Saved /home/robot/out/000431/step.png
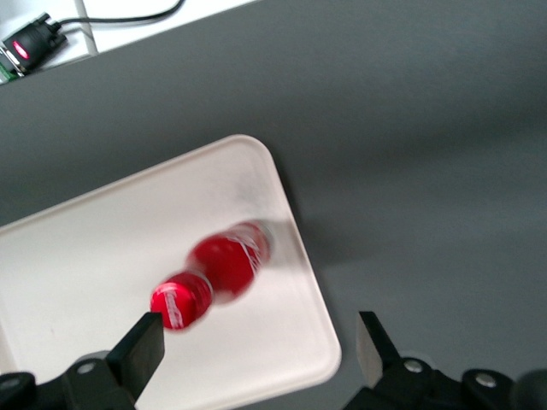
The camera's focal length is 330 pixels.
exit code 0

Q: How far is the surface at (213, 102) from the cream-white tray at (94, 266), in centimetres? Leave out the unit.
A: 22.5
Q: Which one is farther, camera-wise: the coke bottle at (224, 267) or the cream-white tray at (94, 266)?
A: cream-white tray
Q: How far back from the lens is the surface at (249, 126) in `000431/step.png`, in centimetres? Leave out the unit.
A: 34.2
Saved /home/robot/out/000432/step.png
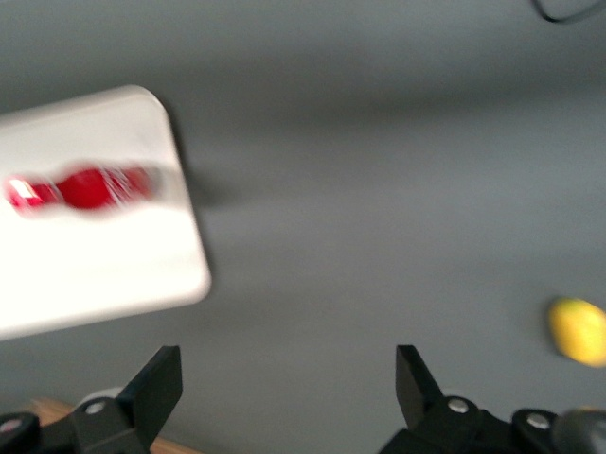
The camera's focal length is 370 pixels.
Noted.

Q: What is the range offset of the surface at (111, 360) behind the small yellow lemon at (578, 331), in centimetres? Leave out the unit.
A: 8.2
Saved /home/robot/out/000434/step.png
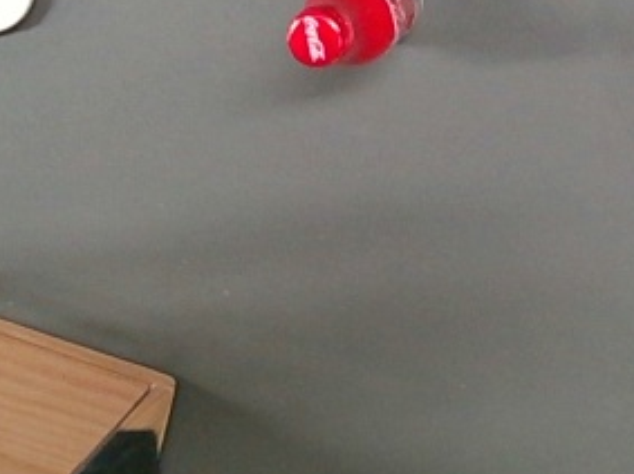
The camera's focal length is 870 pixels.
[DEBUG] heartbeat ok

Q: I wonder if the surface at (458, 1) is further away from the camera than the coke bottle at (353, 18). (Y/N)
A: Y
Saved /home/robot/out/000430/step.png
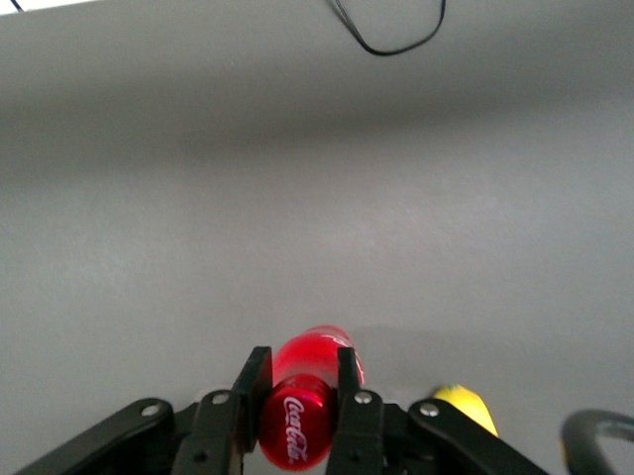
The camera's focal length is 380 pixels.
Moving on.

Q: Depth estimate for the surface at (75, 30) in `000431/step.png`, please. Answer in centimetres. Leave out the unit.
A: 36.3
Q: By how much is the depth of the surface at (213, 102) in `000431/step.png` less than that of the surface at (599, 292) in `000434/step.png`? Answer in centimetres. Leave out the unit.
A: 25.3
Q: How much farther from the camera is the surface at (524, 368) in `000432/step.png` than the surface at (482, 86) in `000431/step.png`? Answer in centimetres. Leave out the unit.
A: 15.6
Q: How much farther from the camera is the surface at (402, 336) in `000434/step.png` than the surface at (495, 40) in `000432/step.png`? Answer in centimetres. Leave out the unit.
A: 23.7
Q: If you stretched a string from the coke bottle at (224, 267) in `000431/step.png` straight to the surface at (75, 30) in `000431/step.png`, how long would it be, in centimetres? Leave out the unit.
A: 33.8
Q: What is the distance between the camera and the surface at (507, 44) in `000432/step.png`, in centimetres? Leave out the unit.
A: 41.0
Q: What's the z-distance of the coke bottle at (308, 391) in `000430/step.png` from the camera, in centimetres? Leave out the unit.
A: 12.5
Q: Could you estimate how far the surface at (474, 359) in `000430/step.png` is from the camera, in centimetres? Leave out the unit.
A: 34.5
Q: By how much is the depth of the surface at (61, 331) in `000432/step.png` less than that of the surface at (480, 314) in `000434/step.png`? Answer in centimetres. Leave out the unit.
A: 12.5
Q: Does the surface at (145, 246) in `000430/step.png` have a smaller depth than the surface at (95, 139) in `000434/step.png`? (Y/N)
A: Y
